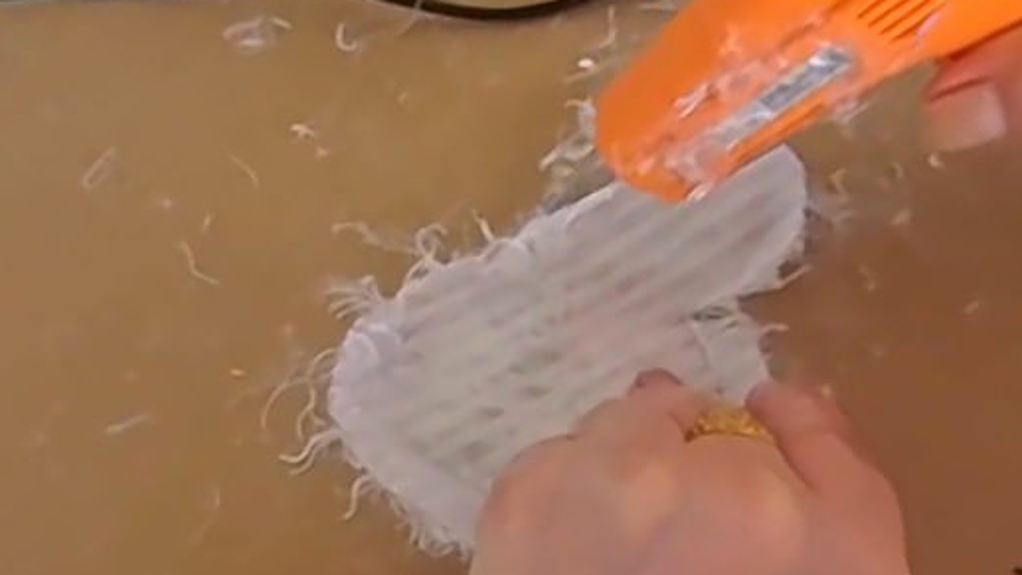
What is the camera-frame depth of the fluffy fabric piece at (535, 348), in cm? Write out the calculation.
Edge pixels: (332, 433), (805, 172)
True span across the line of sight ≈ 13.6 cm
Apparent span = √((805 − 332)² + (433 − 172)²) = 540 px
Focal length ≈ 1110 px
Distance from the camera = focal length × true span ÷ apparent span = 1110 × 13.6 ÷ 540 = 28.0 cm
